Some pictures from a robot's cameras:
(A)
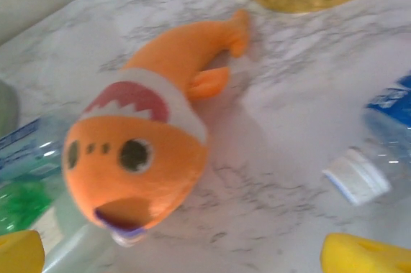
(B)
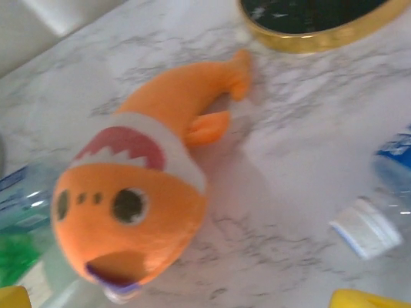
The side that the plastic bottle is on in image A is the left.
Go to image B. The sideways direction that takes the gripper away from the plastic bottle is right.
